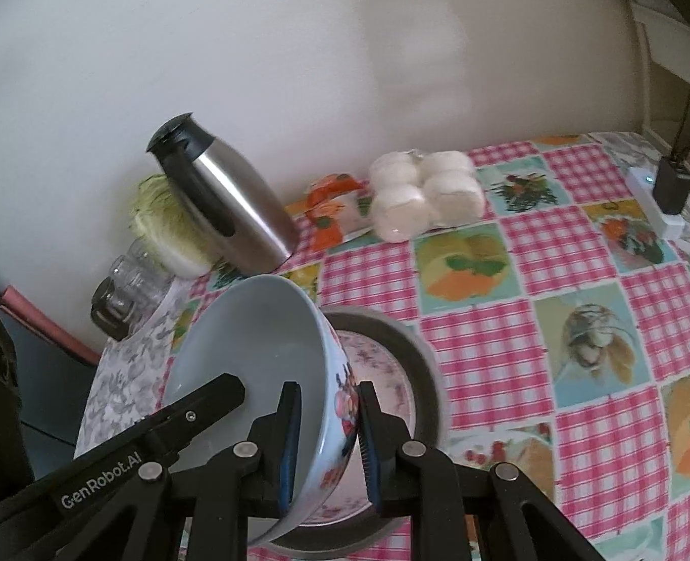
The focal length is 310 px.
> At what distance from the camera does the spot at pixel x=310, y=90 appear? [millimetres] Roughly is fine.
The depth is 444 millimeters.
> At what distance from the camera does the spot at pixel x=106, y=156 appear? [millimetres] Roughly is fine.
The depth is 497 millimeters.
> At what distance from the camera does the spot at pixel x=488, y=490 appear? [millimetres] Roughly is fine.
The depth is 61 millimeters.
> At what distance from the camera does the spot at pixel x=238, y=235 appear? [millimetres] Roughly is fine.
The depth is 432 millimeters.
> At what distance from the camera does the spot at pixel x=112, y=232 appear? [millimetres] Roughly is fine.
The depth is 668 millimeters.
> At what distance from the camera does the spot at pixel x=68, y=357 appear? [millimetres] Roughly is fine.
The depth is 1036 millimeters.
